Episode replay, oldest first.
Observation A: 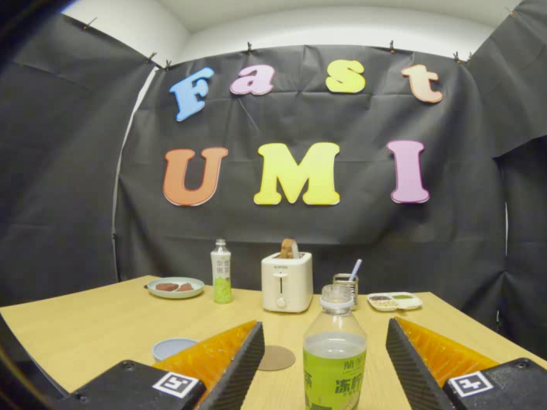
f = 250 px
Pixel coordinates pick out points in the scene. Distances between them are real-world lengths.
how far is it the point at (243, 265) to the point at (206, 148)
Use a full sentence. The vector from the point at (243, 265) to the point at (206, 148) has a length of 62 cm.
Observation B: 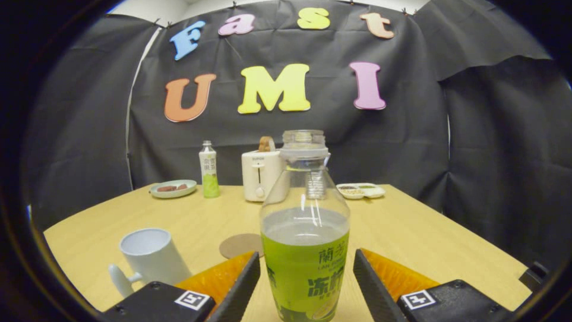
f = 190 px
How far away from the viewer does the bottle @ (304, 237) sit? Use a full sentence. In this image, the depth of the bottle @ (304, 237) is roughly 9 cm.
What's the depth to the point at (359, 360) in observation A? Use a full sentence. The range from the camera to the point at (359, 360) in observation A is 16 cm.
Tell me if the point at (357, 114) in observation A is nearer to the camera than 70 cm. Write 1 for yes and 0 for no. 0
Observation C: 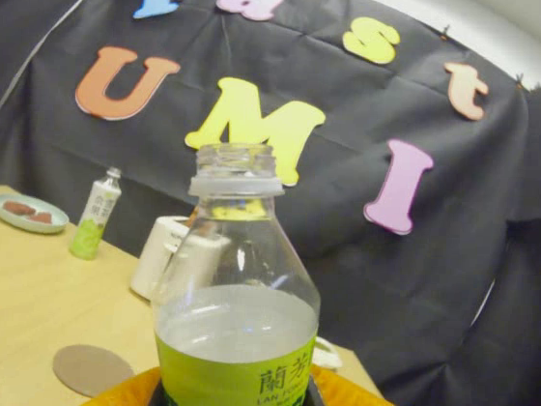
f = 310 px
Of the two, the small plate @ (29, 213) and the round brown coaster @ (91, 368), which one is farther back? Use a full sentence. In terms of distance to the camera, between the small plate @ (29, 213) and the round brown coaster @ (91, 368) the larger belongs to the small plate.
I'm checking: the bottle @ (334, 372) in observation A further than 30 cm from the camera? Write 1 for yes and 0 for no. 0
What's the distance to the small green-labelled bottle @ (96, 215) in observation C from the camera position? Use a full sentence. The small green-labelled bottle @ (96, 215) in observation C sits 57 cm from the camera.
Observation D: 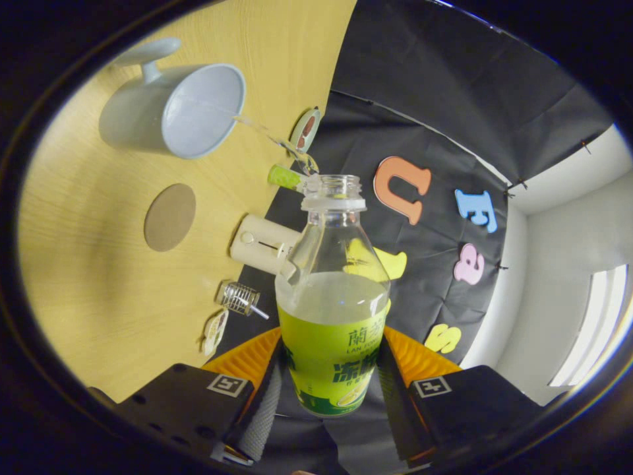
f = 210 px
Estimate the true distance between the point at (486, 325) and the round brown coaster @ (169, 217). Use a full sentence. The real-world distance between the point at (486, 325) and the round brown coaster @ (169, 217) is approximately 171 cm.
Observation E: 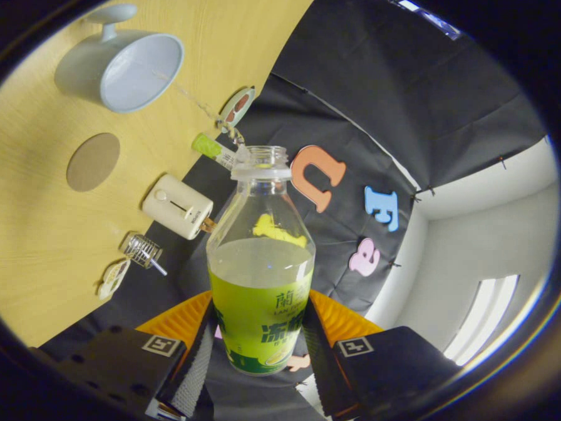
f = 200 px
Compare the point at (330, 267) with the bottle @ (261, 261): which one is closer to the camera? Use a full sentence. Comparing how far the point at (330, 267) and the bottle @ (261, 261) are from the camera, the nearer is the bottle @ (261, 261).
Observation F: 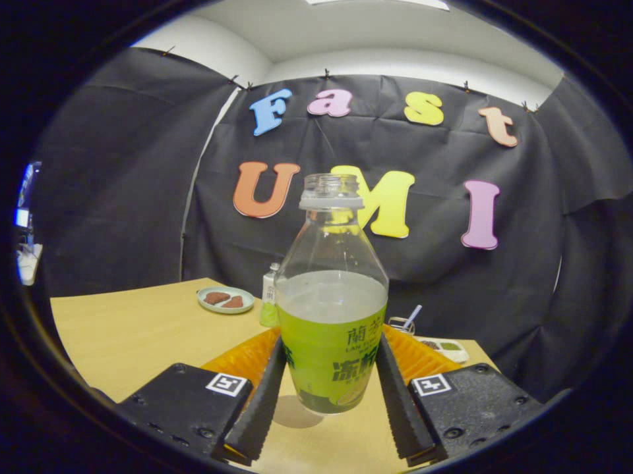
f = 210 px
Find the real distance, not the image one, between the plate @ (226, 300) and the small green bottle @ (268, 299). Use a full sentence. A string stretched from the plate @ (226, 300) to the small green bottle @ (268, 299) would measure 23 cm.
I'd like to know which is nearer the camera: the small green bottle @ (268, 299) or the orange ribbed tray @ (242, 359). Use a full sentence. Looking at the small green bottle @ (268, 299) and the orange ribbed tray @ (242, 359), the camera sits closer to the orange ribbed tray.
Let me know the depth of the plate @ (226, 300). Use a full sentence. In this image, the depth of the plate @ (226, 300) is roughly 70 cm.
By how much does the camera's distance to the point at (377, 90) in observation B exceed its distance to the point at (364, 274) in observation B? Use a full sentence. Subtracting the depth of the point at (364, 274) in observation B from that of the point at (377, 90) in observation B gives 66 cm.
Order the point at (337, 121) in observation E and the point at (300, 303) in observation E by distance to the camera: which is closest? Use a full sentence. Between the point at (337, 121) in observation E and the point at (300, 303) in observation E, the one more in the foreground is the point at (300, 303) in observation E.
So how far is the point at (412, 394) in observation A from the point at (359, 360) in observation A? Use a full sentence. The point at (412, 394) in observation A and the point at (359, 360) in observation A sit about 11 cm from each other.
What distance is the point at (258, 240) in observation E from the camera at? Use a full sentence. Looking through the camera, the point at (258, 240) in observation E is about 10 cm away.
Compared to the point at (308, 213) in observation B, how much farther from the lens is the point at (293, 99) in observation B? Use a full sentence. The additional distance from the camera to the point at (293, 99) in observation B, beyond the point at (308, 213) in observation B, is 74 cm.
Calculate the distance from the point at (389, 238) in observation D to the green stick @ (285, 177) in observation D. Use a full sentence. A string stretched from the point at (389, 238) in observation D to the green stick @ (285, 177) in observation D would measure 54 cm.
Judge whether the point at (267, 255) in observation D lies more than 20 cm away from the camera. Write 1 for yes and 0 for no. 1
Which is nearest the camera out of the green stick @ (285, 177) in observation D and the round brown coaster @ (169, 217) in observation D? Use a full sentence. Of the round brown coaster @ (169, 217) in observation D and the green stick @ (285, 177) in observation D, the one nearer the lens is the round brown coaster.
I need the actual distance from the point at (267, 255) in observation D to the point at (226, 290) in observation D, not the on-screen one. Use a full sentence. The distance separating the point at (267, 255) in observation D and the point at (226, 290) in observation D is roughly 22 cm.
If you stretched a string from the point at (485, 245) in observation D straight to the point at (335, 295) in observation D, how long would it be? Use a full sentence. The point at (485, 245) in observation D and the point at (335, 295) in observation D sit about 133 cm from each other.
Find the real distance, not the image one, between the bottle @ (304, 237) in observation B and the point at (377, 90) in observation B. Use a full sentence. A string stretched from the bottle @ (304, 237) in observation B to the point at (377, 90) in observation B would measure 89 cm.
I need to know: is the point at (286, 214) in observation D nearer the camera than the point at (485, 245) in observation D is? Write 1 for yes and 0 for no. 1
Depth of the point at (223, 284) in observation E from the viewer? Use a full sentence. From the lens, the point at (223, 284) in observation E is about 9 cm away.
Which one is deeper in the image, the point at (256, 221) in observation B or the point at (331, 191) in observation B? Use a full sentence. From the camera's viewpoint, the farther of the point at (331, 191) in observation B and the point at (256, 221) in observation B is the point at (256, 221) in observation B.
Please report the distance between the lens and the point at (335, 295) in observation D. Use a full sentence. The z-distance from the camera to the point at (335, 295) in observation D is 9 cm.
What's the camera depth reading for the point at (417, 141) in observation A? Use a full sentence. From the look of it, the point at (417, 141) in observation A is 87 cm from the camera.
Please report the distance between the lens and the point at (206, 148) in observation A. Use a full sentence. The camera is separated from the point at (206, 148) in observation A by 112 cm.
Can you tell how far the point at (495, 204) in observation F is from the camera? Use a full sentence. The distance from the camera to the point at (495, 204) in observation F is 57 cm.
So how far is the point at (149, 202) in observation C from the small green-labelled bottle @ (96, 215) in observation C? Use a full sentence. A straight line from the point at (149, 202) in observation C to the small green-labelled bottle @ (96, 215) in observation C would be 24 cm long.
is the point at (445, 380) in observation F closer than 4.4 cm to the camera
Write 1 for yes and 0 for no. 0
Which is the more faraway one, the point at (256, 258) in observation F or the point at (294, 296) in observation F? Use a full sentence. Between the point at (256, 258) in observation F and the point at (294, 296) in observation F, the more distant from the lens is the point at (256, 258) in observation F.
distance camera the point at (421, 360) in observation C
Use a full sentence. The camera is separated from the point at (421, 360) in observation C by 72 cm.
